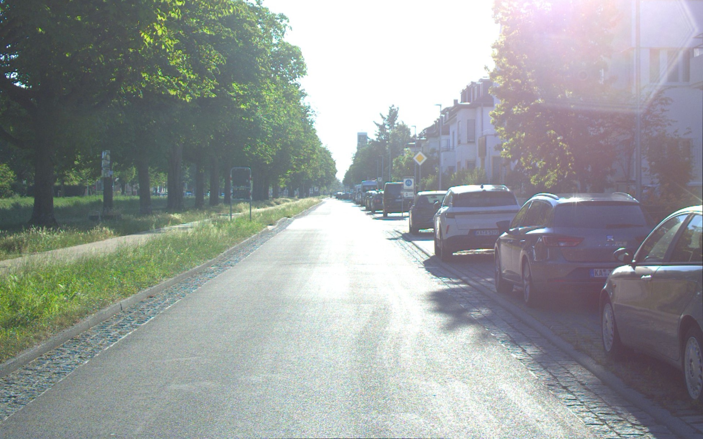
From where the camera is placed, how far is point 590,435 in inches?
308

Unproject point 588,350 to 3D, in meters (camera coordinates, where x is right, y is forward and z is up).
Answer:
(2.22, 11.60, -1.24)

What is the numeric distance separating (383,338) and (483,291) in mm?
6473

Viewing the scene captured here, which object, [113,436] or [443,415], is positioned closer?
[113,436]

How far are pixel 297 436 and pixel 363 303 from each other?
851 centimetres

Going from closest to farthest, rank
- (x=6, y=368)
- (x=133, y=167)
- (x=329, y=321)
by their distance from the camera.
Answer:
1. (x=6, y=368)
2. (x=329, y=321)
3. (x=133, y=167)

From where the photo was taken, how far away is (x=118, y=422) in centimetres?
792

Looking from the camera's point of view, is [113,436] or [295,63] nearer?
[113,436]

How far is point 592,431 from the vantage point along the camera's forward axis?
7972 millimetres

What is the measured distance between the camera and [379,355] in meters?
11.2

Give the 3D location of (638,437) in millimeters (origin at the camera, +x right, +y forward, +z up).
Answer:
(1809, 7855, -1384)

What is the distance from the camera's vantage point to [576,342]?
40.2 ft

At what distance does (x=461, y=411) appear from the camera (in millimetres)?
8434

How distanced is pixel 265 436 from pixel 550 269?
811 cm

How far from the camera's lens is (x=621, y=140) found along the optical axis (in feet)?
115

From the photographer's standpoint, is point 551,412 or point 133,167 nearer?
point 551,412

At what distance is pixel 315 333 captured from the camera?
41.7 feet

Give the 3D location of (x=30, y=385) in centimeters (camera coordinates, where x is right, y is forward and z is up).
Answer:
(-247, 970, -131)

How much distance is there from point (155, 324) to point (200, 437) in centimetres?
624

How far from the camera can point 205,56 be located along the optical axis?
35189 millimetres

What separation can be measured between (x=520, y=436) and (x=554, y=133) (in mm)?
32612

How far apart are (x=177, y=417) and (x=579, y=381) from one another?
345 centimetres

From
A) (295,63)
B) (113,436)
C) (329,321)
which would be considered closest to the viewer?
(113,436)
